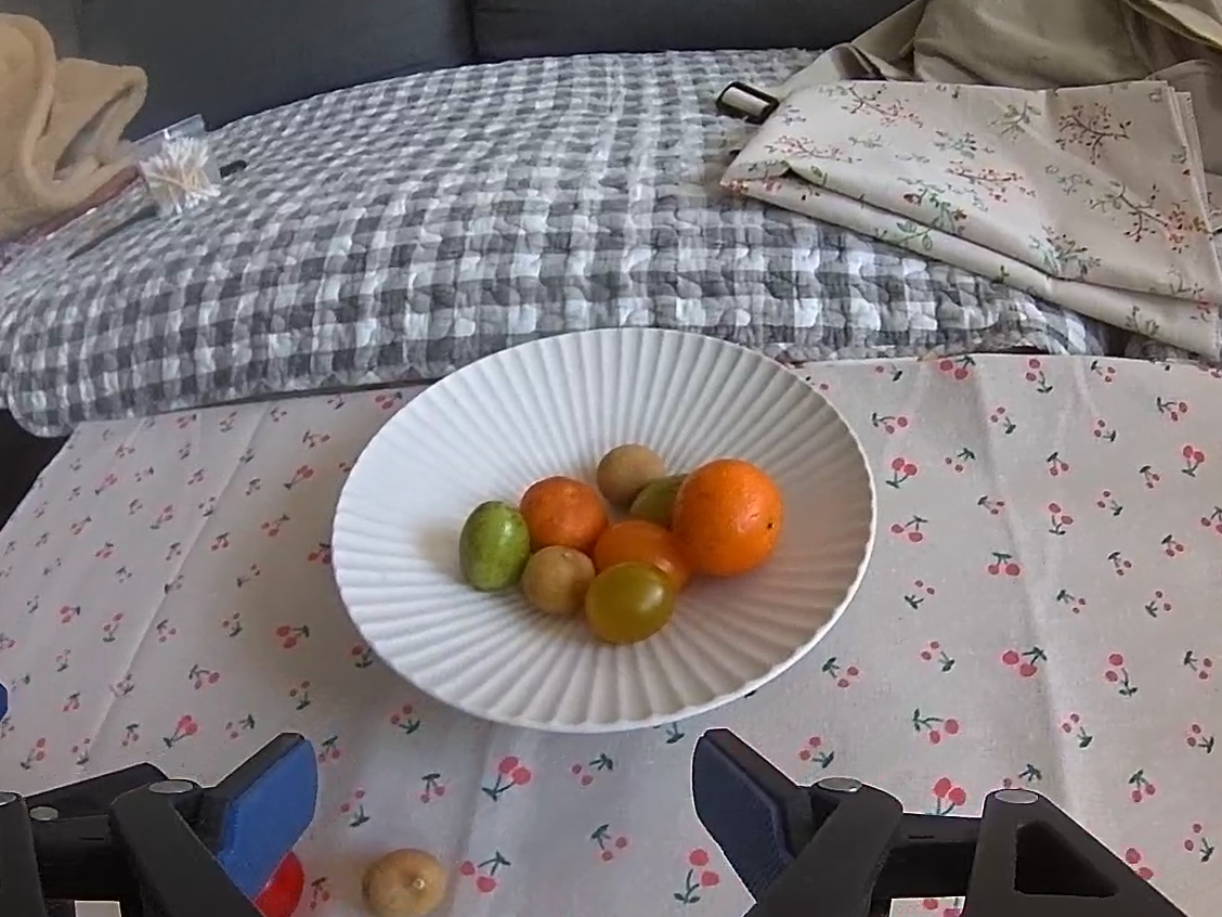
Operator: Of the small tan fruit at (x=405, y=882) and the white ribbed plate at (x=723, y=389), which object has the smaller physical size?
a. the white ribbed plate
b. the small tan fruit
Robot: b
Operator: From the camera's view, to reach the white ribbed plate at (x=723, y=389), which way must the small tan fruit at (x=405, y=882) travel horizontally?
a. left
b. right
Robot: b
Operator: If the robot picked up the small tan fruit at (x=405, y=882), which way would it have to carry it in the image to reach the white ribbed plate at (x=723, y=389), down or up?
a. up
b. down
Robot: a
